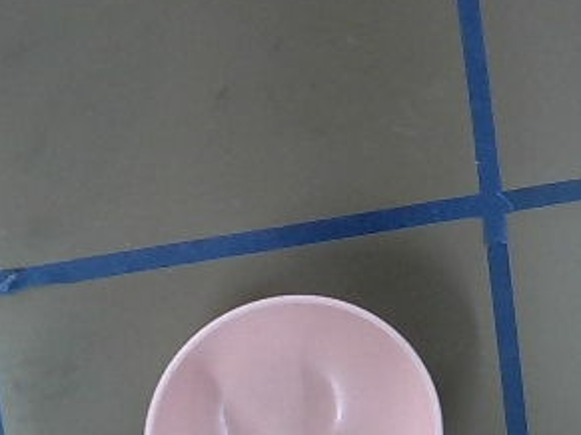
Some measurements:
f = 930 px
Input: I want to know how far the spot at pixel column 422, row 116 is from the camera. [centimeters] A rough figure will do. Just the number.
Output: 38
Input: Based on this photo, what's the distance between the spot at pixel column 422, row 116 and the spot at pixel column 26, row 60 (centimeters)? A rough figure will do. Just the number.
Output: 16
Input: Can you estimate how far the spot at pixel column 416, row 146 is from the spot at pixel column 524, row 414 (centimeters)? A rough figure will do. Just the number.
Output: 13
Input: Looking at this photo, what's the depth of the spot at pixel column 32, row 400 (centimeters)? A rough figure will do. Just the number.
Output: 38
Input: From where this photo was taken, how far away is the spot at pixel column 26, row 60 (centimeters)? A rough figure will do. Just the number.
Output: 36
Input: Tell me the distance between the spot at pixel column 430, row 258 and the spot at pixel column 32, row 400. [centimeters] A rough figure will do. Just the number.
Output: 18
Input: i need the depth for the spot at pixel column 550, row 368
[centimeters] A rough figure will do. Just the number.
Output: 40
